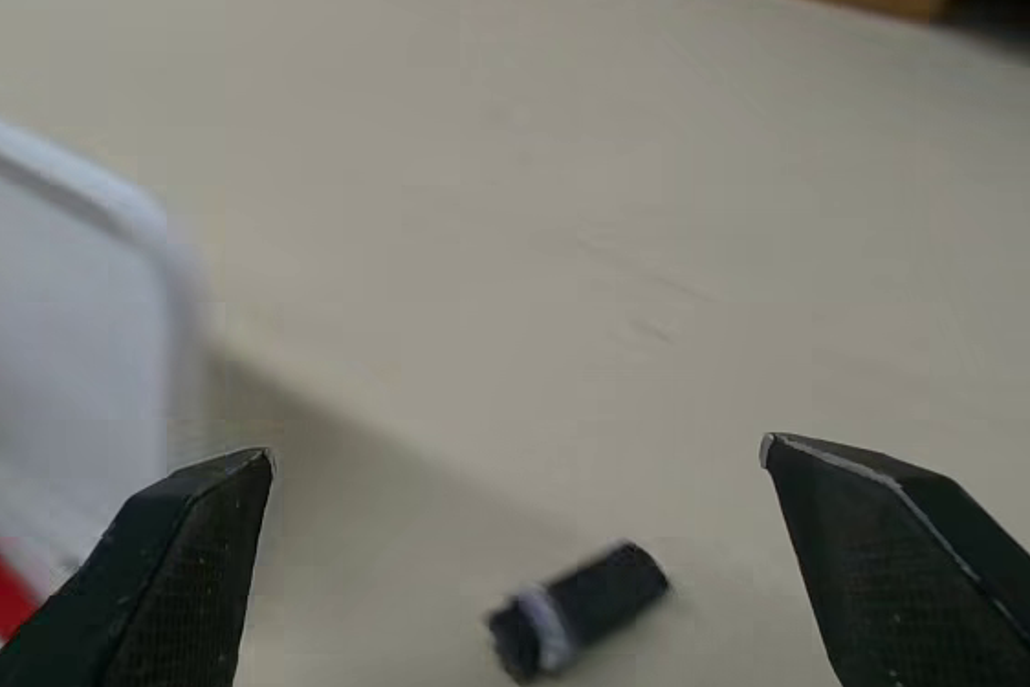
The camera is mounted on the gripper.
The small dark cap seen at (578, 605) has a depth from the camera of 15.5 cm.
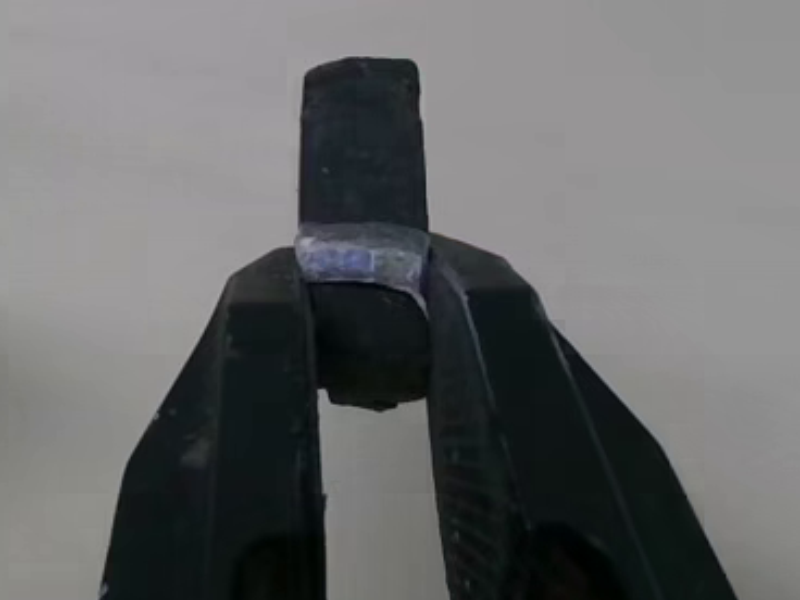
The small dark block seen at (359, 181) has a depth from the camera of 9.8 cm.
